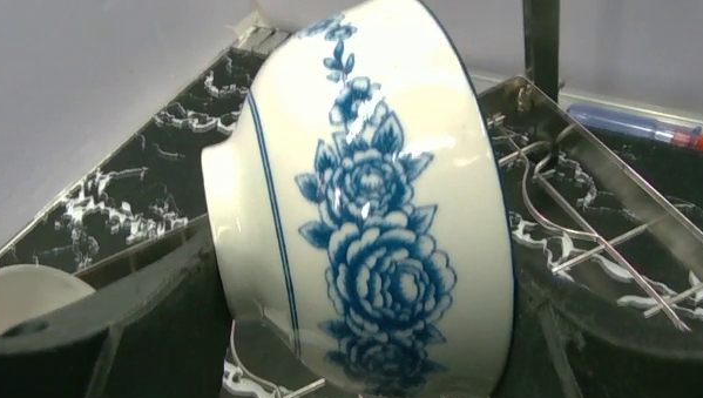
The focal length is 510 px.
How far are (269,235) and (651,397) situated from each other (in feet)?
0.244

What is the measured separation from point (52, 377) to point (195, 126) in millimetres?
470

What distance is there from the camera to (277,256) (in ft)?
0.355

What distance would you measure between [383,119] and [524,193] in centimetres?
28.6

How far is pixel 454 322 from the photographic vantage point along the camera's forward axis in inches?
4.03

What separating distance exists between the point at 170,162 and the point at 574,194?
36.3cm

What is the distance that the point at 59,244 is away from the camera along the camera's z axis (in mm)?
463

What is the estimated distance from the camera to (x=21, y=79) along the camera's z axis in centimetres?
47.4

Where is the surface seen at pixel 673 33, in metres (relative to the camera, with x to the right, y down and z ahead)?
(0.245, -0.126, 0.370)

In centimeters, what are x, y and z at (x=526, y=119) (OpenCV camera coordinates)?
(12.8, -5.8, 36.4)

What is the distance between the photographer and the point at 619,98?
42.4 centimetres

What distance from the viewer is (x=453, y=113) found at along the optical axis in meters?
0.097

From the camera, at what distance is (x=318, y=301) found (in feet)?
0.348

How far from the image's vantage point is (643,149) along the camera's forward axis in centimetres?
35.8

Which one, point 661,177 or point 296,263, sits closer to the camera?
point 296,263

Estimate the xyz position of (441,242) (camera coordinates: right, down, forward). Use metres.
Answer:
(0.017, 0.008, 0.097)

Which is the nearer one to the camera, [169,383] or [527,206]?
[169,383]

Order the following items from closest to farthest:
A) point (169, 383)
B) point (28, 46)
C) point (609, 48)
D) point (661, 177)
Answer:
point (169, 383)
point (661, 177)
point (609, 48)
point (28, 46)

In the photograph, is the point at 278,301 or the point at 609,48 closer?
the point at 278,301

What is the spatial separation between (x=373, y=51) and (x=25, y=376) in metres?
0.082

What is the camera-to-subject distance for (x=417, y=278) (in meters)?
0.099

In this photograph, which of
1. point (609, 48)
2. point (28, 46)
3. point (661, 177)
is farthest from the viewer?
point (28, 46)

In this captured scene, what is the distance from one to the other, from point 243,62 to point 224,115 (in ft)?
0.306
